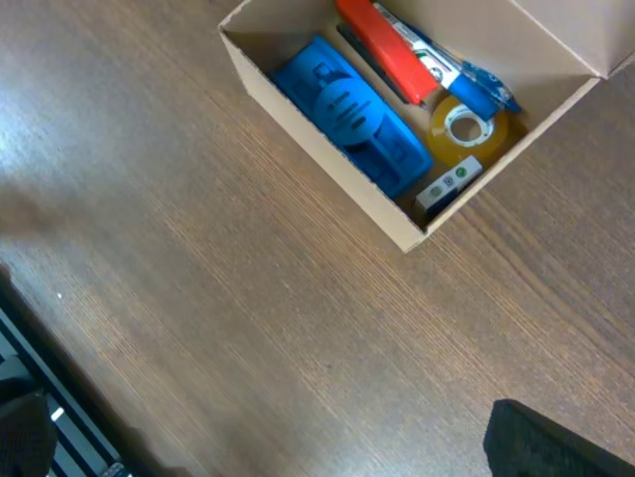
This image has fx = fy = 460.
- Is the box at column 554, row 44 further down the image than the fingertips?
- no
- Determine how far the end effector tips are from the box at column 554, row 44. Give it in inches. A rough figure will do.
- about 11 inches
